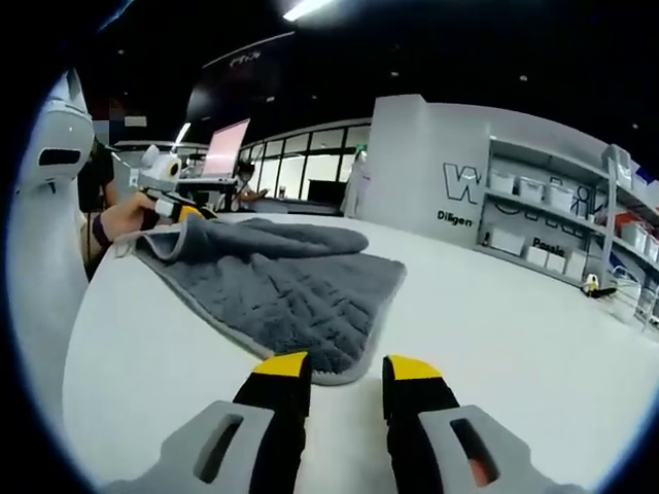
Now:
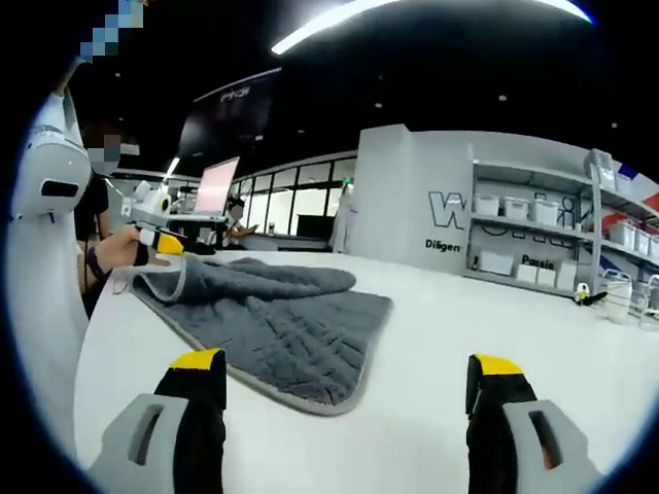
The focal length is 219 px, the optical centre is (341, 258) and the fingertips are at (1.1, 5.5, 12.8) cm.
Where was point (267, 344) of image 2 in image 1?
[267, 302]
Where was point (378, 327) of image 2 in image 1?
[388, 292]
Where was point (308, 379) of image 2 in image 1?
[309, 342]
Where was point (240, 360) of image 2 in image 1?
[236, 319]
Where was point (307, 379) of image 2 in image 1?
[307, 342]
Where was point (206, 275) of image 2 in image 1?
[209, 229]
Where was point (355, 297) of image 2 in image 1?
[366, 260]
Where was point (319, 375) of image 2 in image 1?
[321, 339]
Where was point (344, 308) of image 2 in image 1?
[354, 270]
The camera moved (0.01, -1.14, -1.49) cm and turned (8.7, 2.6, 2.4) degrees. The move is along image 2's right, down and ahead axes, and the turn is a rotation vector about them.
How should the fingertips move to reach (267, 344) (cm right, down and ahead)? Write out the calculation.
Same point in image 1: (267, 302)
Lens distortion: too large to triangulate
Depth by eye ~ 17.5 cm
Right of the camera ~ -6.6 cm
Down from the camera ~ 7.6 cm
Offset = (right, down, depth) - fingertips = (-6.6, 7.6, 17.5) - (1.1, 5.5, 12.8) = (-7.7, 2.1, 4.7) cm
Between the fingers? no
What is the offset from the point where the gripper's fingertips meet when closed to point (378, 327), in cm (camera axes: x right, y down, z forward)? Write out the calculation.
Same point in image 1: (388, 292)
Lens distortion: small
With the camera's turn undone = (388, 292) rotated by (-8.7, -2.6, -2.4) degrees = (381, 325)
Disparity in x = 381 - 378 = 3 px, too small to triangulate
Depth by eye ~ 25.7 cm
Right of the camera ~ 4.6 cm
Down from the camera ~ 8.6 cm
Offset = (right, down, depth) - fingertips = (4.6, 8.6, 25.7) - (1.1, 5.5, 12.8) = (3.5, 3.1, 12.9) cm
Between the fingers? no
